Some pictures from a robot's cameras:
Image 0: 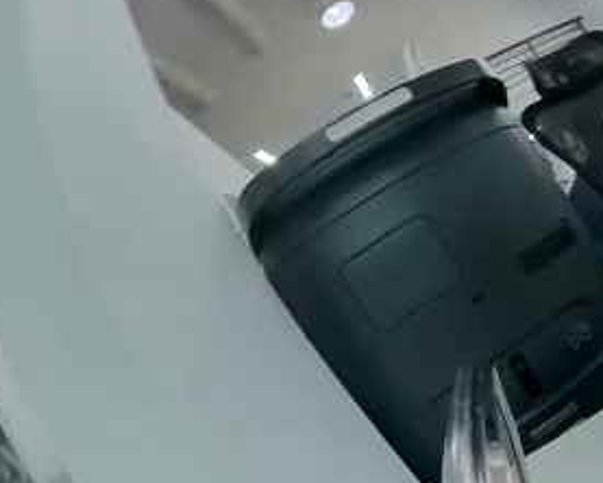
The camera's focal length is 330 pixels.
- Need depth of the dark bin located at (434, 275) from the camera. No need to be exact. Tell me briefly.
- Estimated at 463 mm.
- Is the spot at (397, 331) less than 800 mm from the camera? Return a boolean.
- True
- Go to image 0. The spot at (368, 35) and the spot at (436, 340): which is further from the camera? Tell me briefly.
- The farther one is the spot at (368, 35).
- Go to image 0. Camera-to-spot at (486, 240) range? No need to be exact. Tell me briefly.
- Roughly 448 mm from the viewpoint.
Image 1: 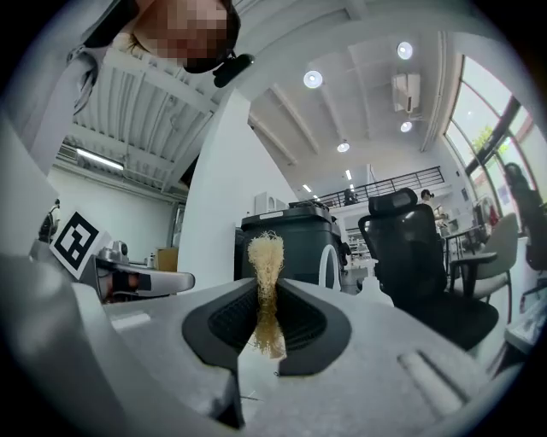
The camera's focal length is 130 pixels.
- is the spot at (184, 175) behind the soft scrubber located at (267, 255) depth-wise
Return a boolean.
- True
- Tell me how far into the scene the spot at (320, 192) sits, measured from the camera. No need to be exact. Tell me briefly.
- The camera is 6191 mm from the spot at (320, 192).
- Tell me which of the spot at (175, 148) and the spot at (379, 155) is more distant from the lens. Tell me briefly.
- The spot at (379, 155) is more distant.
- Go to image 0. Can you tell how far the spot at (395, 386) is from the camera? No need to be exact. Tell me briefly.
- Around 467 mm.
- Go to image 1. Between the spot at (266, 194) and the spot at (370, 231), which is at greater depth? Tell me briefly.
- I think the spot at (266, 194).
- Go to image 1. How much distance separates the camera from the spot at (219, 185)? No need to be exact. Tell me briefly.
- It's 694 mm away.
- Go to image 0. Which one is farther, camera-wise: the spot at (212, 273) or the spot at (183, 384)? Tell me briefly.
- The spot at (212, 273) lies farther out.
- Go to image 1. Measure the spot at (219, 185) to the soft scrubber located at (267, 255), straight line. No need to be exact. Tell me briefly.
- Roughly 685 mm.
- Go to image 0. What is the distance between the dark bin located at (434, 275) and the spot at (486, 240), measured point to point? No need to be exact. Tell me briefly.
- roughly 99 mm
